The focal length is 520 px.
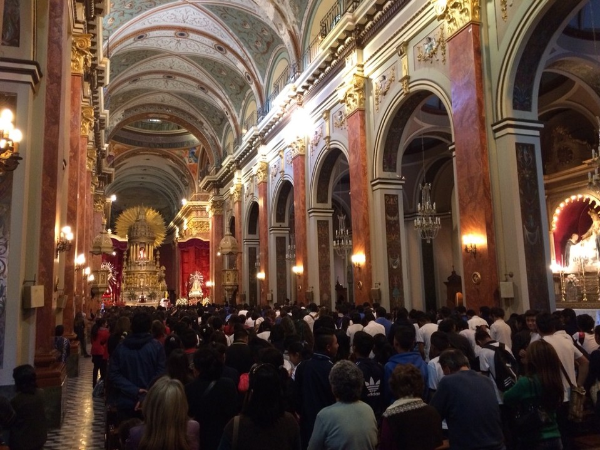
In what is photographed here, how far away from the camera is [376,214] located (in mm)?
11718

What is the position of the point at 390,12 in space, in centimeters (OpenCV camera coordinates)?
(193, -455, 1105)

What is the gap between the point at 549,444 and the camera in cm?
304

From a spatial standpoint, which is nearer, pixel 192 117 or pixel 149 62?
pixel 149 62

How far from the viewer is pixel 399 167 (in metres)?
11.8

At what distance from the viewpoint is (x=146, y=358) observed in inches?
167

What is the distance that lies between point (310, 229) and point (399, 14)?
6.71m

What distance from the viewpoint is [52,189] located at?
6.04m

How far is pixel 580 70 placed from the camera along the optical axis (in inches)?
429

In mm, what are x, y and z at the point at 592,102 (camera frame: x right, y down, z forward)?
(6908, -2885, 12176)

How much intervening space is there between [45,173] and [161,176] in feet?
120

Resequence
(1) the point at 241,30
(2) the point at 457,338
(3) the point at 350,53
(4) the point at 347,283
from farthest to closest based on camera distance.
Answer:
(4) the point at 347,283 > (1) the point at 241,30 > (3) the point at 350,53 > (2) the point at 457,338

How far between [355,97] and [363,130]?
0.86 m

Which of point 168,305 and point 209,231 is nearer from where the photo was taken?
point 168,305

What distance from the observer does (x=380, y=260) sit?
38.1 ft

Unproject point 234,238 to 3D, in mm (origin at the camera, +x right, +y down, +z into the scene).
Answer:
(-2953, 624, 23377)

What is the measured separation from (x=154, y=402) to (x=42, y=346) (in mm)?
3998

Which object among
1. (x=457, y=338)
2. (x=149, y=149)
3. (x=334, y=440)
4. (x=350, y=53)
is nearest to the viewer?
(x=334, y=440)

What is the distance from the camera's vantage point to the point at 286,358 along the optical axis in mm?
4789

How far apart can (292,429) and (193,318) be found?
6.76 m

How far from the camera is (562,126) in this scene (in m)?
13.6

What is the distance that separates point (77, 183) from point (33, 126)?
13.1ft
